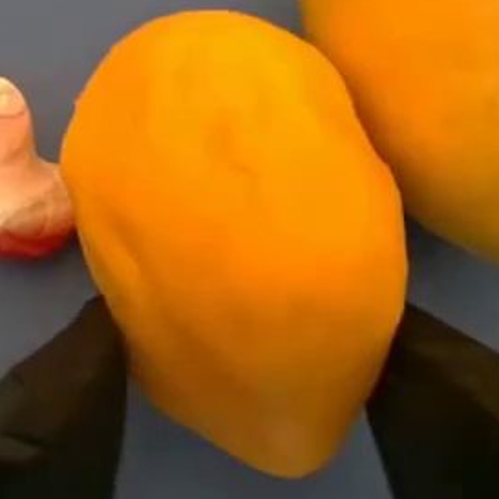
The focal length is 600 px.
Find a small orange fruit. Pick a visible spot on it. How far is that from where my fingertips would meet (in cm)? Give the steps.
Where the fingertips would meet: at (226, 329), depth ≈ 10.9 cm
Small orange fruit: at (236, 238), depth ≈ 8.0 cm
Ahead = object depth - fingertip depth = 8.0 - 10.9 = -2.9 cm
Right of the fingertips ≈ -0.1 cm
Down from the fingertips ≈ -1.7 cm
Straight-line distance = sqrt(ahead^2 + right^2 + down^2) = sqrt((-2.9)^2 + (-0.1)^2 + (-1.7)^2) = 3.4 cm
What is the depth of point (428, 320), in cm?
8.9
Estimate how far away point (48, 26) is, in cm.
15.0
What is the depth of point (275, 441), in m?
0.09
